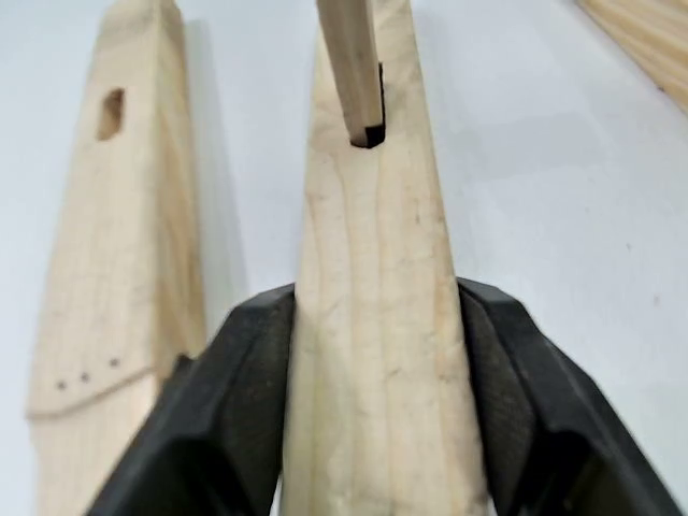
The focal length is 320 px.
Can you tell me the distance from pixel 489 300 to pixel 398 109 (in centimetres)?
6.9

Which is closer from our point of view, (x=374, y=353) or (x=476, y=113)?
(x=374, y=353)

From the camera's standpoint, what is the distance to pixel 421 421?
69 mm

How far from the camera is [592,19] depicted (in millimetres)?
157

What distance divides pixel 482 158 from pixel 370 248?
76 millimetres

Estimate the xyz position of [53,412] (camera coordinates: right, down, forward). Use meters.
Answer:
(-0.077, 0.035, 0.083)

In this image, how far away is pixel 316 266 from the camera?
0.09 meters

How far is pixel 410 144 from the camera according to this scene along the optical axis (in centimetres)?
9.9

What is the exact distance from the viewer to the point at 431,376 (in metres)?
0.07

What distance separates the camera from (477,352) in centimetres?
7.2

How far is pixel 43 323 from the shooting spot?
0.09 m

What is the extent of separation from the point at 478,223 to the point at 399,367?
0.07m

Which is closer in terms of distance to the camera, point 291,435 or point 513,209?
point 291,435

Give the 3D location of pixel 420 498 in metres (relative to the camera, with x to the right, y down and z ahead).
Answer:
(0.013, 0.044, 0.065)

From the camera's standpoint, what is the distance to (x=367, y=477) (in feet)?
0.22

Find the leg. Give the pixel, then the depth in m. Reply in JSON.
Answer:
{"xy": [376, 324], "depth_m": 0.080}

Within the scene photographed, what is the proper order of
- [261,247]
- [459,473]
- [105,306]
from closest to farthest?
[459,473]
[105,306]
[261,247]

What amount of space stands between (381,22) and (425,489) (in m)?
0.15
